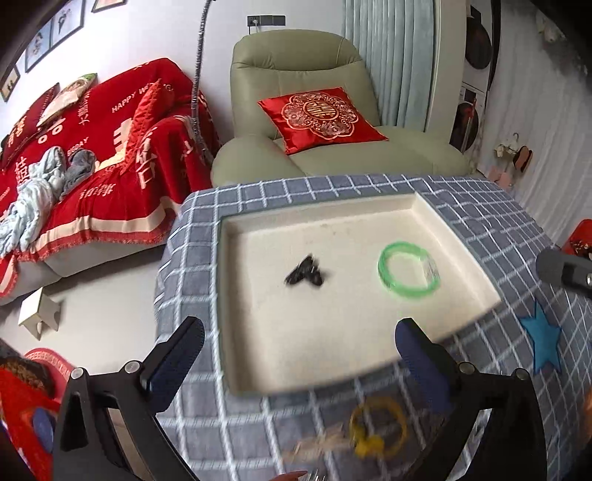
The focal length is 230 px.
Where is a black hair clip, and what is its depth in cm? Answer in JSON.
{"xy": [307, 269], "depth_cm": 22.9}
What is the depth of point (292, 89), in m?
0.884
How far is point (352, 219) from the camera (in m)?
0.310
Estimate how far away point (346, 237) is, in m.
0.285
